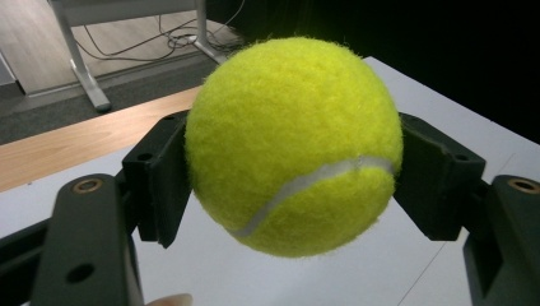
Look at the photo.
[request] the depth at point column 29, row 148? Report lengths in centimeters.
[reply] 33.3 cm
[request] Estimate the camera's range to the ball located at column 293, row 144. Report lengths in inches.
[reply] 2.7 in
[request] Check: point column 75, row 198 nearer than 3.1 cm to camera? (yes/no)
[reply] No
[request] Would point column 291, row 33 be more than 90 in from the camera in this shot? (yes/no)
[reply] No
